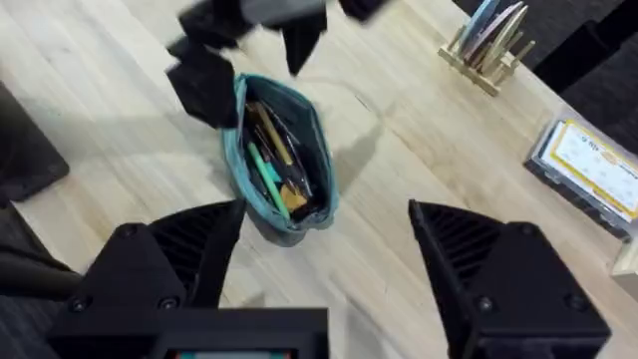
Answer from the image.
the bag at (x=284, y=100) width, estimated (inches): 4.6
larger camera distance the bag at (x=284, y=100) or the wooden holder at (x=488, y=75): wooden holder
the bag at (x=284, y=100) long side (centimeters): 20.4
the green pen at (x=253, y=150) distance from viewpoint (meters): 0.475
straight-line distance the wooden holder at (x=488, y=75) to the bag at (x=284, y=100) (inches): 15.3
